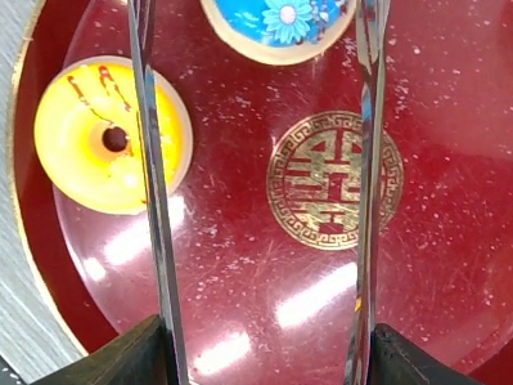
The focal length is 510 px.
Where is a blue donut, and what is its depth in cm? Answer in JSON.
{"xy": [266, 19], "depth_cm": 19.9}
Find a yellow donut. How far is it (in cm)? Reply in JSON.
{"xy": [86, 122], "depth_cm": 21.2}
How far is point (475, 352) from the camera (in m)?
0.290
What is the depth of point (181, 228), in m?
0.256
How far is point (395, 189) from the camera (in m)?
0.259
